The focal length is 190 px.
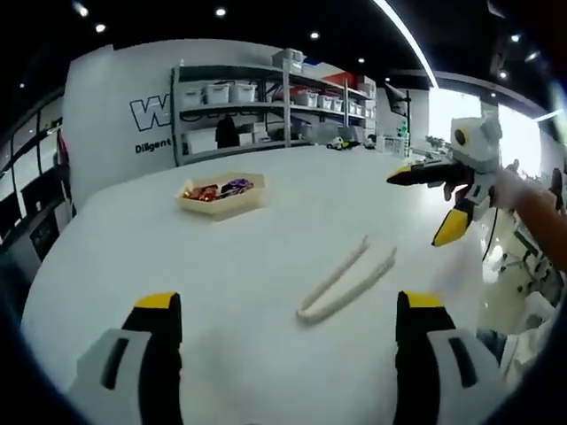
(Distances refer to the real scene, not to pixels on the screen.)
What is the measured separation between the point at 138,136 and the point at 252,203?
243.4 centimetres

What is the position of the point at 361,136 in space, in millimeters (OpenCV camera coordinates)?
(1215, -1253, 2753)

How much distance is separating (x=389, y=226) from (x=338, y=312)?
0.19 m

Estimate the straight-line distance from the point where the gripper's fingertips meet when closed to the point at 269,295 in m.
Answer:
0.05

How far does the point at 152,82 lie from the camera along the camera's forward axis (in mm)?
1477

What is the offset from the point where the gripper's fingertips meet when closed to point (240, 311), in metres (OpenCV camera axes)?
(-0.039, 0.037, 0.022)

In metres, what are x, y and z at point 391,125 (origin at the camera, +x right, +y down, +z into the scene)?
(2.986, -2.516, 4.376)

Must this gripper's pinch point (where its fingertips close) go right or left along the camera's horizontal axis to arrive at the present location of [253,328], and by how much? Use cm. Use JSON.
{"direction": "left", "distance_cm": 2.5}

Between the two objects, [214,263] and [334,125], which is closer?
[214,263]

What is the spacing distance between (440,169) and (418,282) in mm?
159

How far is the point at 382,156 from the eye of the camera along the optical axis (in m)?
1.01

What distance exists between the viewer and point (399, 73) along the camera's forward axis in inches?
132.44

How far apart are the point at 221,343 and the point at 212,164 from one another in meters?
0.83

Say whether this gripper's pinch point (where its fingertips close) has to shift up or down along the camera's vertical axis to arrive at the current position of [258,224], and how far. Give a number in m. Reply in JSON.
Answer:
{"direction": "up", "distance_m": 0.032}

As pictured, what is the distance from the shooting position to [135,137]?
1625 millimetres

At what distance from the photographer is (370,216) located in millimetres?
303

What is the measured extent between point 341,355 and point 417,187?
0.53 meters

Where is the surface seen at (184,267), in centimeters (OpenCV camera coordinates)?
(-12.5, 6.7, 19.6)

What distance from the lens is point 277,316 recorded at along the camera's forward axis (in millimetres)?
143

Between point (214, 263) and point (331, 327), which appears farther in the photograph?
point (214, 263)

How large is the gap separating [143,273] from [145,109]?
254.7cm

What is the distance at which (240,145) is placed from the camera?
2.15 metres

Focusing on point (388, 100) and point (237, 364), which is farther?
point (388, 100)

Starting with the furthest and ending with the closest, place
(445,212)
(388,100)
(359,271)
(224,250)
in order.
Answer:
(388,100), (445,212), (224,250), (359,271)

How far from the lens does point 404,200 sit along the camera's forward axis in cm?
36.6

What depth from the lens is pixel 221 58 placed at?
1931 millimetres

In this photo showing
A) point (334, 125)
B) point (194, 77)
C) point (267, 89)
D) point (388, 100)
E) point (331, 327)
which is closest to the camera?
point (331, 327)
